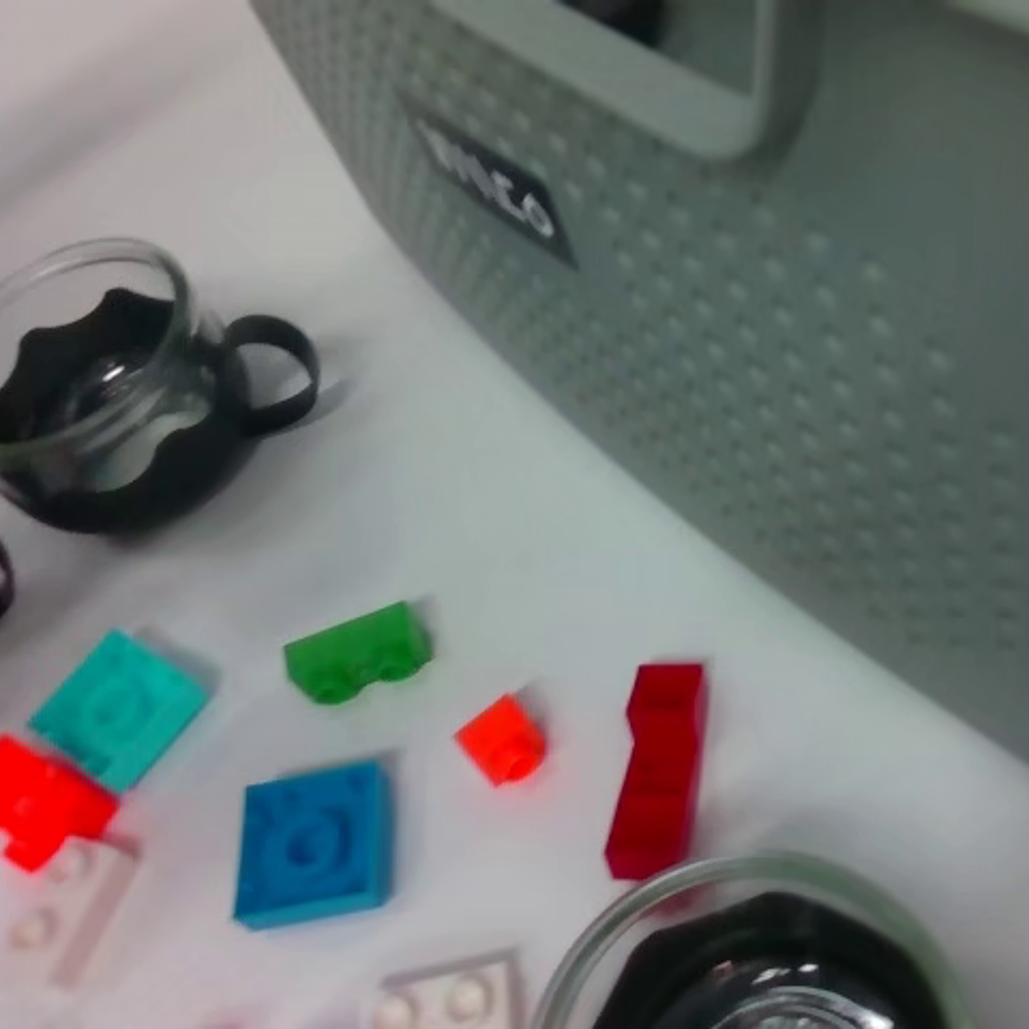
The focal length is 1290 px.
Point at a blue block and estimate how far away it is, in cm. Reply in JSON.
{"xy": [314, 843], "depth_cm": 29.2}
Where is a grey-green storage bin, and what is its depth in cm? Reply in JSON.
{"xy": [961, 365], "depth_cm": 17.4}
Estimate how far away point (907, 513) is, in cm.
21.7
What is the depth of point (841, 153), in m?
0.159
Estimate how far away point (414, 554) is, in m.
0.344
